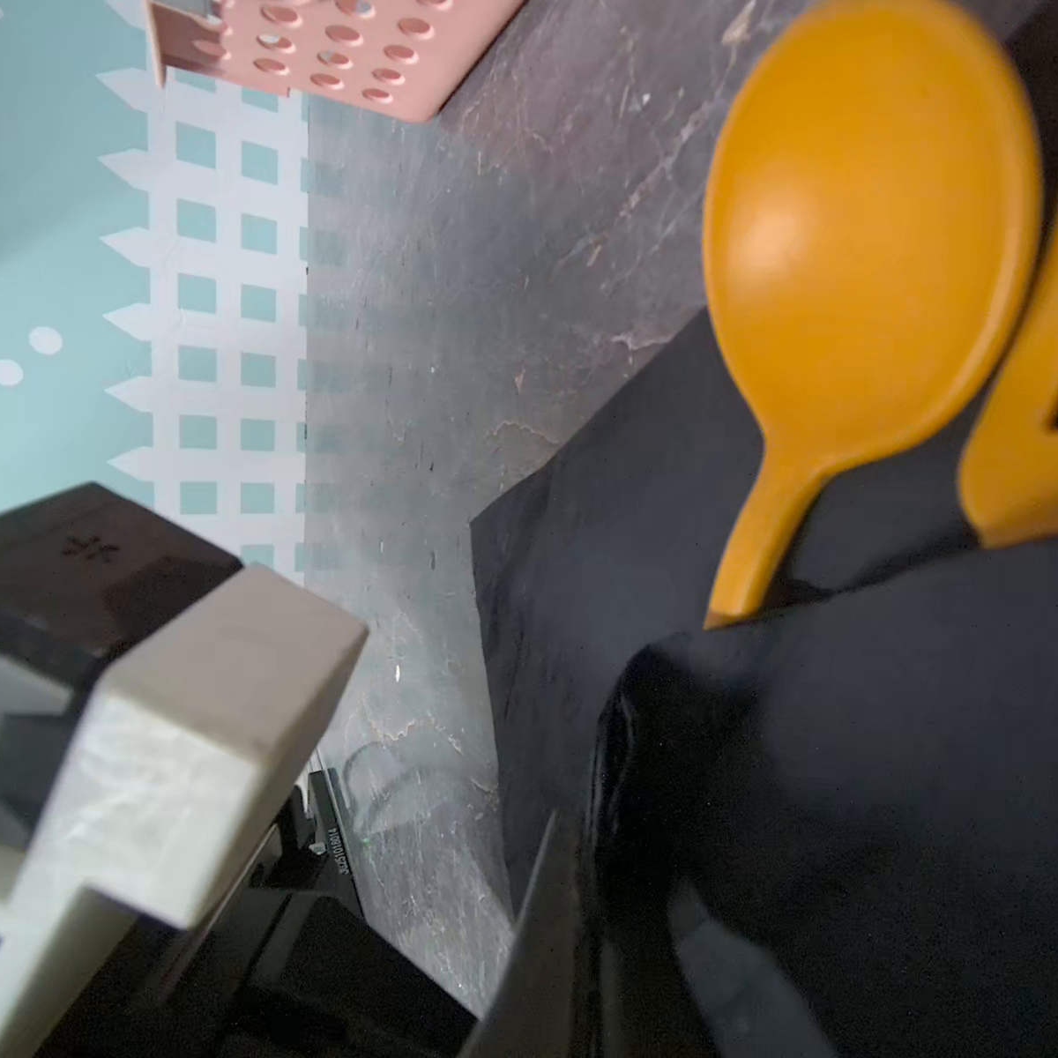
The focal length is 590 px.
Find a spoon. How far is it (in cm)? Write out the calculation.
Position in the image: (871, 196)
Endpoints: (711, 314), (1016, 312)
Span in pixels = √((1016 - 711)² + (314 - 312)²) = 305 px
Actual span ≈ 3.5 cm
Depth = focal length × actual span / span in pixels = 590 × 3.5 / 305 = 6.8 cm
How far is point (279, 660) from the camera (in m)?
0.076
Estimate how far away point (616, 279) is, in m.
0.123
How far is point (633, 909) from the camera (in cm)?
7.0
